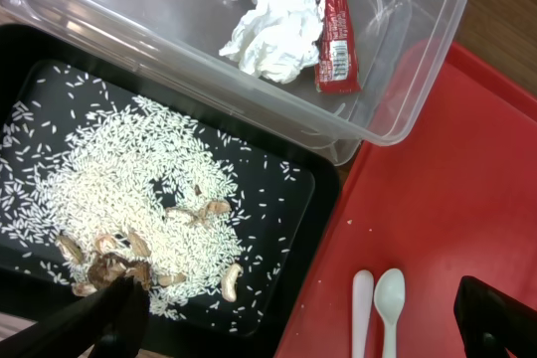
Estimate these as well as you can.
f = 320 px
side-to-side offset of the white tissue at column 271, row 45 from fingertips
0.024m left
Please find the distance between the red-and-white wrapper at column 337, row 66 and the gripper's fingertips.
0.229m
How far must the jaws travel forward to reach the level of the white tissue at column 271, row 45?
0.210m
